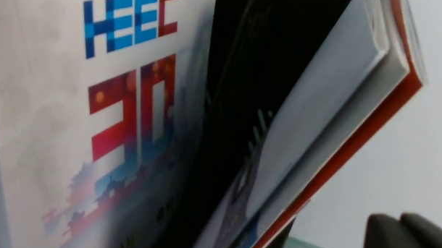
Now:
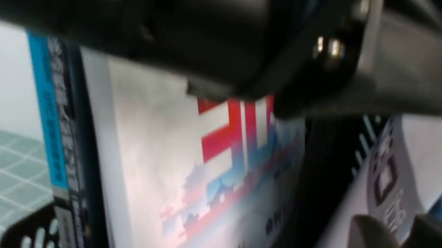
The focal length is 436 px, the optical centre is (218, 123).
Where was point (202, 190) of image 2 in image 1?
[90, 188]
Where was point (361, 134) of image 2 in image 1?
[254, 126]
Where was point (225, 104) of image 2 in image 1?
[120, 102]
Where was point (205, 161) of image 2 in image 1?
[95, 160]
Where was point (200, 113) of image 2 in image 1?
[91, 114]
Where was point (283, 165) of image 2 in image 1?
[179, 156]
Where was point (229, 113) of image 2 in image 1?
[124, 111]
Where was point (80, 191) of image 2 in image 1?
out of view
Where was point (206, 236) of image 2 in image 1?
[92, 232]
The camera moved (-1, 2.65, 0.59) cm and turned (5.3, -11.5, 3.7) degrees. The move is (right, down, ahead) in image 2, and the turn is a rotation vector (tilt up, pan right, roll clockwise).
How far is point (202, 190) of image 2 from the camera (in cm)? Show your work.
Same point in image 1: (90, 188)
Lens distortion: small
With the camera's turn undone = (90, 188) rotated by (-5.3, 11.5, -3.7) degrees = (185, 232)
Disparity in y = 232 - 190 = 42 px
Pixels from centre = 232 - 123 = 109 px
Depth = (focal length * move down - pixels from centre * move ahead) / disparity = (436 * 2.65 - 109 * 0.59) / 42 = (1155.4 - 64.31) / 42 = 1091.09 / 42 = 26.0 cm
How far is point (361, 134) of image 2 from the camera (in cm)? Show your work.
Same point in image 1: (254, 126)
Lens distortion: small
With the camera's turn undone = (254, 126) rotated by (-5.3, 11.5, -3.7) degrees = (347, 162)
Disparity in y = 162 - 134 = 28 px
Pixels from centre = 162 - 123 = 39 px
Depth = (focal length * move down - pixels from centre * move ahead) / disparity = (436 * 2.65 - 39 * 0.59) / 28 = (1155.4 - 23.01) / 28 = 1132.39 / 28 = 40.4 cm
